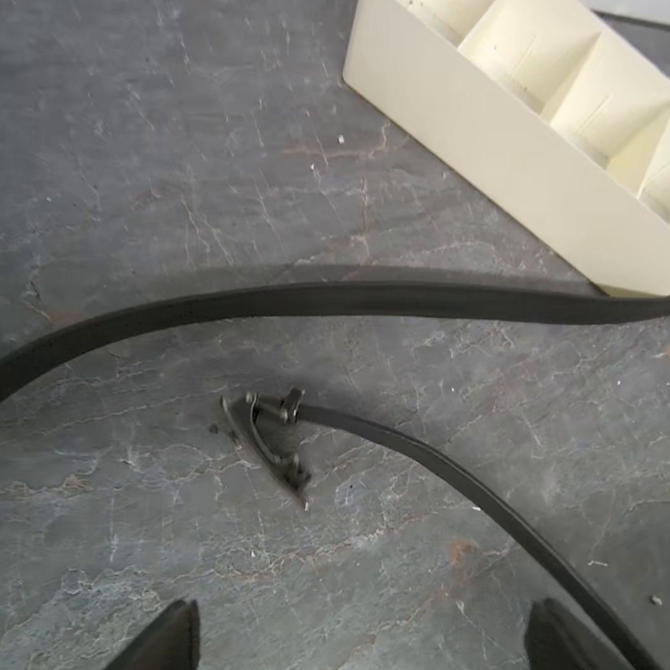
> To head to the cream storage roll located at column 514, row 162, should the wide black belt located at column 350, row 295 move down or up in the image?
up
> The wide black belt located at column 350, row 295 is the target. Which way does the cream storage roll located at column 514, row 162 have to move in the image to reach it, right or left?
left
